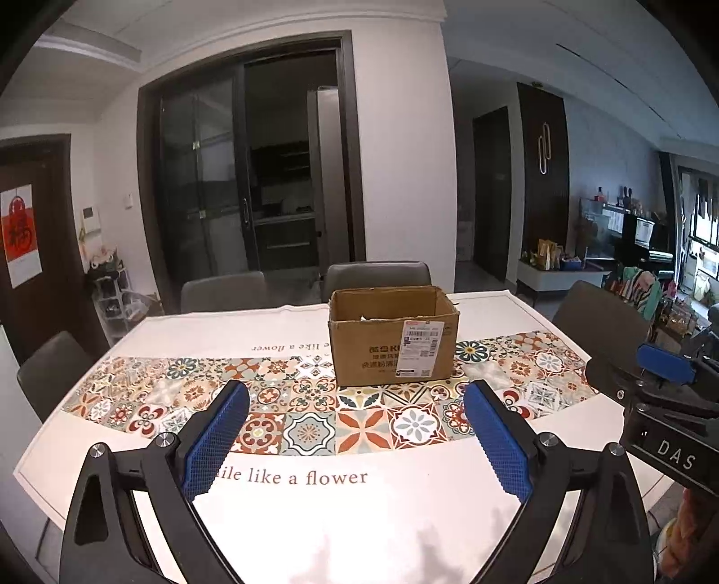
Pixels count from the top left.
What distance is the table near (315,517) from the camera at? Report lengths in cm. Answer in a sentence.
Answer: Measured from the camera, the table near (315,517) is 28 cm away.
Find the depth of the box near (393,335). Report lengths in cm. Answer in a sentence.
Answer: The box near (393,335) has a depth from the camera of 47 cm.
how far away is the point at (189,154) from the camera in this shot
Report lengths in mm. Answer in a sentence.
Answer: In this image, the depth of the point at (189,154) is roughly 1409 mm.
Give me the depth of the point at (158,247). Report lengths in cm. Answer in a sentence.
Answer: The z-distance from the camera to the point at (158,247) is 161 cm.
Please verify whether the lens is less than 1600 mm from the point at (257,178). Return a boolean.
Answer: false
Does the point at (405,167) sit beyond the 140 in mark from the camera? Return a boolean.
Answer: false
